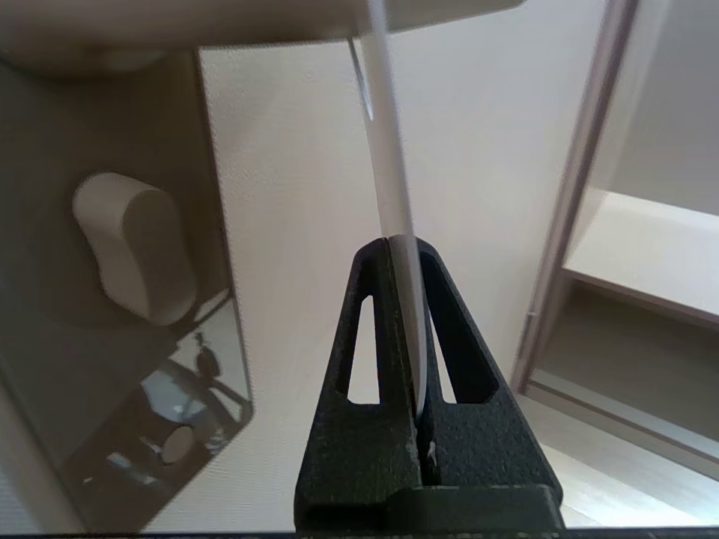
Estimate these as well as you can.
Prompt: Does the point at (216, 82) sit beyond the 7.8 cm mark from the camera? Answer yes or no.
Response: Yes.

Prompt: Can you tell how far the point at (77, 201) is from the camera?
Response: 11.0 cm.

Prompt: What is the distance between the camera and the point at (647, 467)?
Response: 109.8 cm.

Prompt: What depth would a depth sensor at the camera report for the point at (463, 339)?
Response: 9.8 cm.

